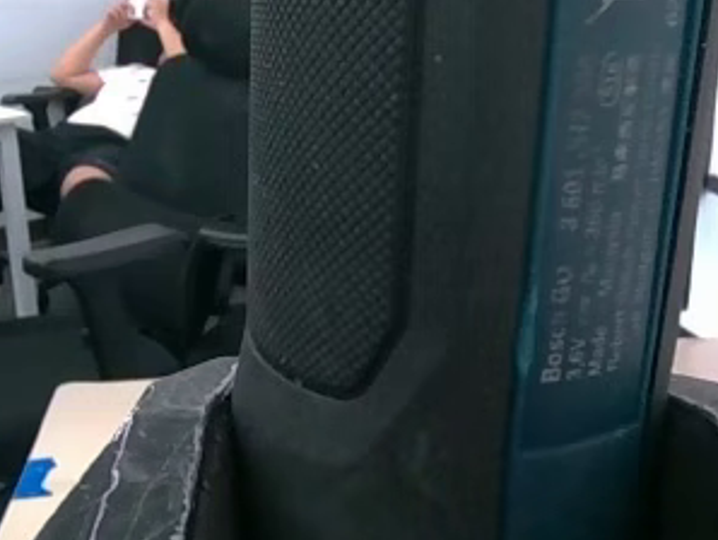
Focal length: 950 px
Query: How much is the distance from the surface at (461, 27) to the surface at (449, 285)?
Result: It's about 1.7 cm.
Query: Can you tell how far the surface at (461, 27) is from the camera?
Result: It's about 5.9 cm away.
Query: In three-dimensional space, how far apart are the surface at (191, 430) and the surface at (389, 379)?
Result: Looks like 1.8 cm.
